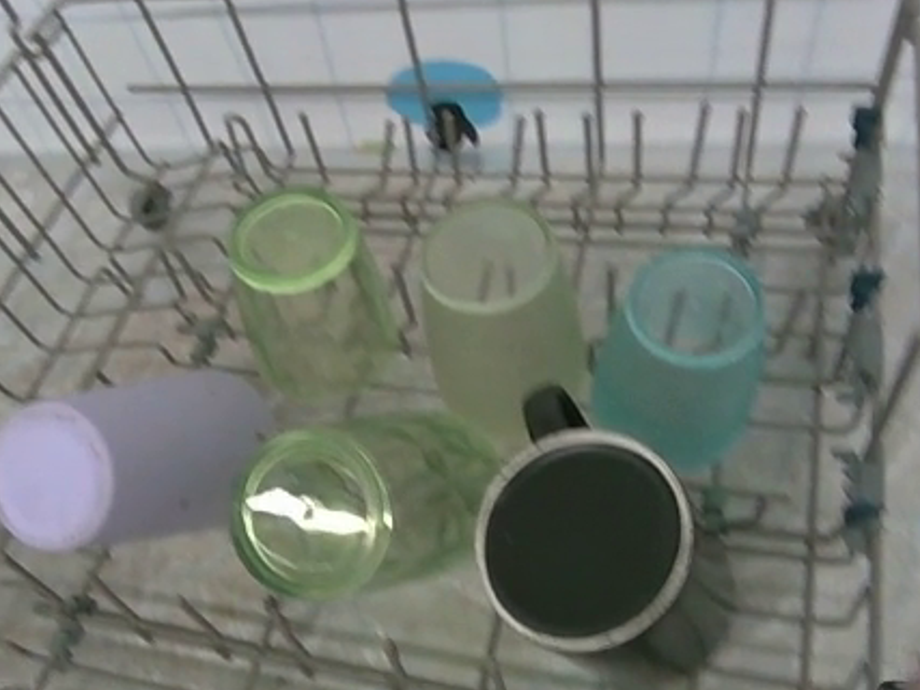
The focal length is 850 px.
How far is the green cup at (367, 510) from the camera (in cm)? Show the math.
True size ≈ 6.2 cm
Edges: (350, 420), (382, 587)
Size in pixels = √((382 - 350)² + (587 - 420)²) = 170 px
Distance from the camera = focal length · true size / size in pixels = 850 · 6.2 / 170 = 31.0 cm
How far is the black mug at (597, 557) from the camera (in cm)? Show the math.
True size ≈ 7.6 cm
Edges: (538, 643), (663, 462)
Size in pixels = √((663 - 538)² + (643 - 462)²) = 220 px
Distance from the camera = focal length · true size / size in pixels = 850 · 7.6 / 220 = 29.4 cm
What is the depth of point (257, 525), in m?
0.300
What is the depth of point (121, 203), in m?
0.673
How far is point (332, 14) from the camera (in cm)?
58.5
